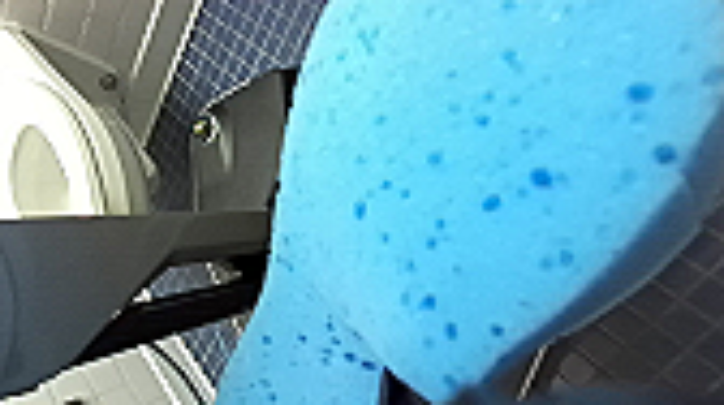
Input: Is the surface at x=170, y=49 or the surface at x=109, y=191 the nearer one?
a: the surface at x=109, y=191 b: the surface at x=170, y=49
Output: a: the surface at x=109, y=191
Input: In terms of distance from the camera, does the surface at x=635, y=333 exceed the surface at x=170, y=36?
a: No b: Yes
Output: a: No
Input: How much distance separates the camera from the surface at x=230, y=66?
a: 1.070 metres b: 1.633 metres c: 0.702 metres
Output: a: 1.070 metres
